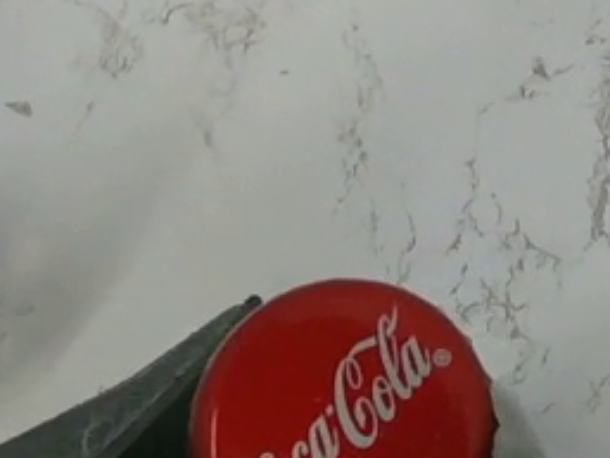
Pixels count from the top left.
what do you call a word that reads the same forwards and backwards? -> It's called a palindrome.
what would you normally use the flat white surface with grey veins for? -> setting things down on
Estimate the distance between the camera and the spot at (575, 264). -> About 331 mm.
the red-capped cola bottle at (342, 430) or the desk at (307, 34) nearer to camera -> The nearer one is the red-capped cola bottle.
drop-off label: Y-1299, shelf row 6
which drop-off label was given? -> Y-1299
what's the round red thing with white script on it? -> a Coca-Cola cap
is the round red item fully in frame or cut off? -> It's cut off by the bottom edge of the frame.
